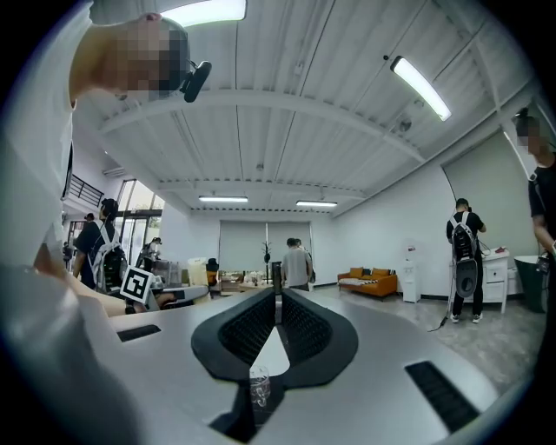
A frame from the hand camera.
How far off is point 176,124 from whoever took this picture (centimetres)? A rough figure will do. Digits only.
129
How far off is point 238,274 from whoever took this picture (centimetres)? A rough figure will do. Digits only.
430
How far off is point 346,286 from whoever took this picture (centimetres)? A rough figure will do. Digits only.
340
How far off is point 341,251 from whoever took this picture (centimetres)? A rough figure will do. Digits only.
454
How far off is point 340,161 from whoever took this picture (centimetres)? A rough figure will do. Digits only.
228
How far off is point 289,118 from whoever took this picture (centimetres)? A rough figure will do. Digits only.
146
